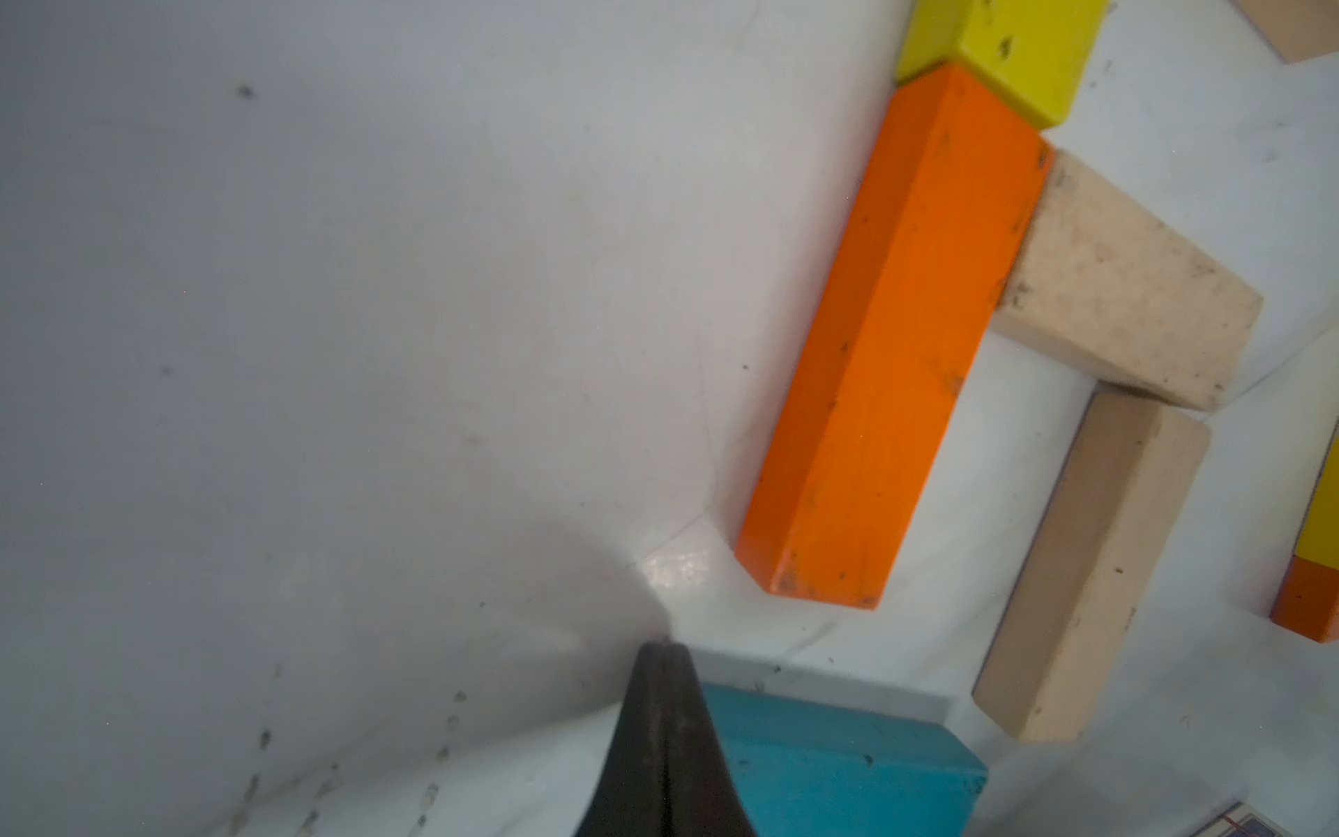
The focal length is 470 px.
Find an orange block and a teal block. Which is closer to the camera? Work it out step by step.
Orange block: pixel (959, 164), depth ≈ 7.8 cm
Teal block: pixel (834, 771), depth ≈ 10.0 cm
Comparison: 7.8 < 10.0
Answer: orange block
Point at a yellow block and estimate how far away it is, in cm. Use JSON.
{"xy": [1025, 42], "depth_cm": 7.6}
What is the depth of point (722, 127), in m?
0.08
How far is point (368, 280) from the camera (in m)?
0.07
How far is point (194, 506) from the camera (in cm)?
6.5
